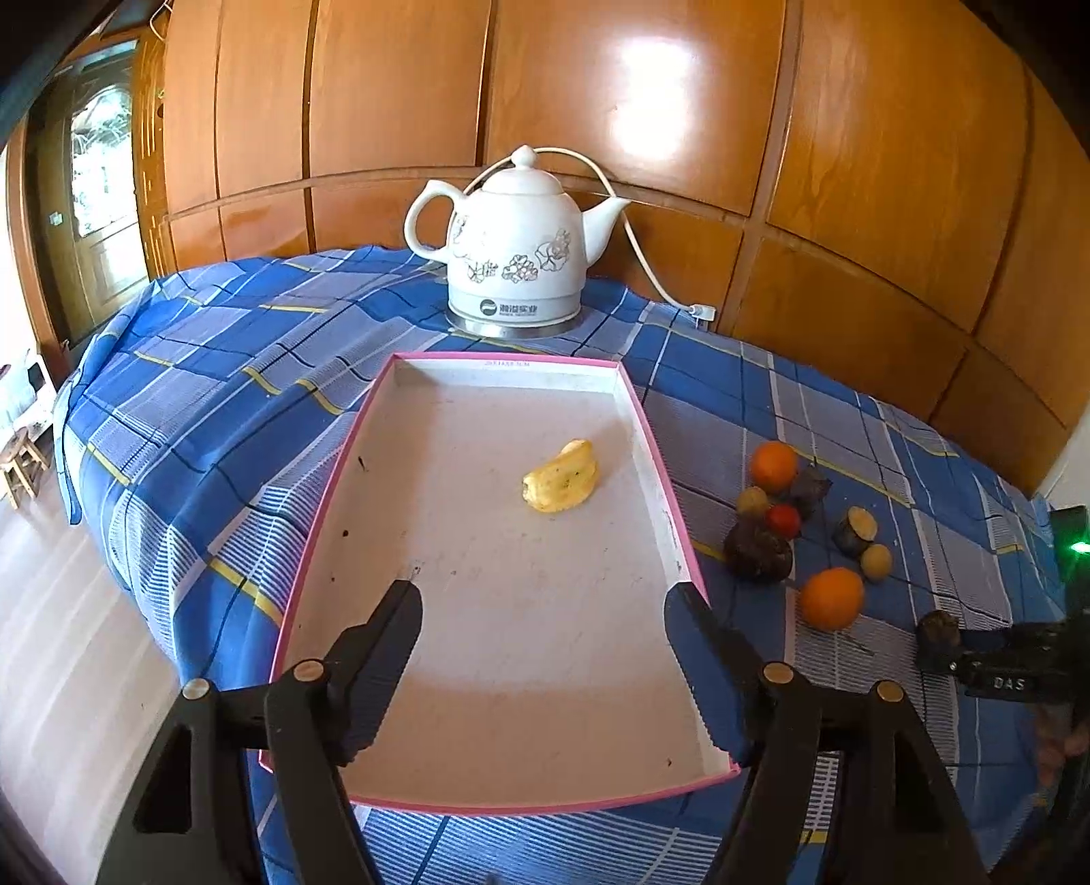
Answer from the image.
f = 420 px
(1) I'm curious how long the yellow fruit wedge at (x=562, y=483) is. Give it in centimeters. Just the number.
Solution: 4.4
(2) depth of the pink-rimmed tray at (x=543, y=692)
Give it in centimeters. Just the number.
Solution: 16.5
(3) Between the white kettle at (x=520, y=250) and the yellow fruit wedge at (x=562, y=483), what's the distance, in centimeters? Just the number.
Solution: 24.2
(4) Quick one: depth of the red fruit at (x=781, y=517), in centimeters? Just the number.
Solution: 23.8
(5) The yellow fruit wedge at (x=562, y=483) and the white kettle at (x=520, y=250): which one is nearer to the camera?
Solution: yellow fruit wedge
